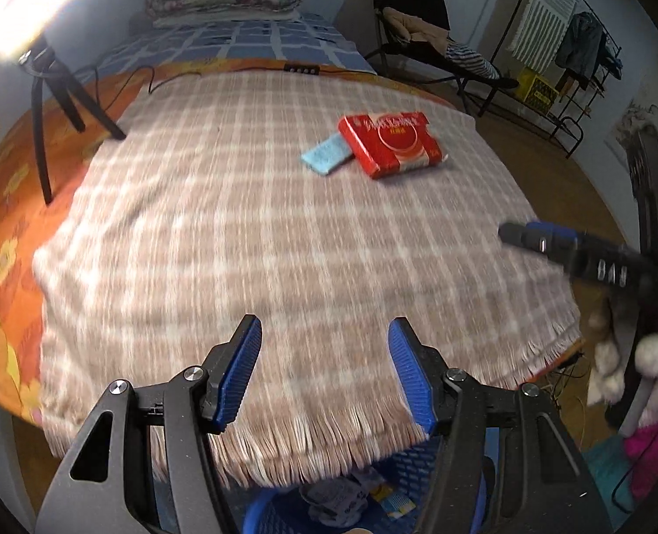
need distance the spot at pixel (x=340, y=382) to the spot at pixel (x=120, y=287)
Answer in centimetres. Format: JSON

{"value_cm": 17.6}

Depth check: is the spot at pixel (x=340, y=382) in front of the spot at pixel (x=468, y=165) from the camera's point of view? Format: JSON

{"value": true}

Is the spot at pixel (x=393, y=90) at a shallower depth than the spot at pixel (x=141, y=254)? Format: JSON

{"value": false}

